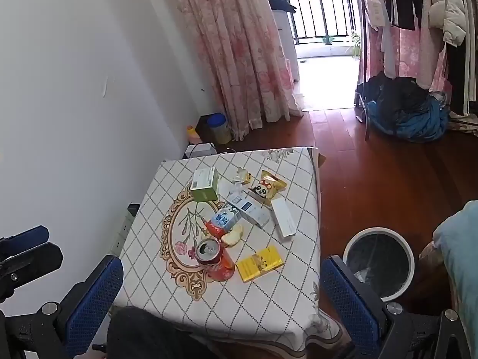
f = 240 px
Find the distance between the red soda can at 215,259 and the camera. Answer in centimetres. 44.8 centimetres
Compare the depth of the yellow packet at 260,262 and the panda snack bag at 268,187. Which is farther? the panda snack bag
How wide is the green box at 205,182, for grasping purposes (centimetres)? 7.8 centimetres
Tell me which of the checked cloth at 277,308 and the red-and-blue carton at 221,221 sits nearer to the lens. the checked cloth
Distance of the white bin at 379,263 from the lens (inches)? 27.1 inches
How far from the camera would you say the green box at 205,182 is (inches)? 26.5 inches
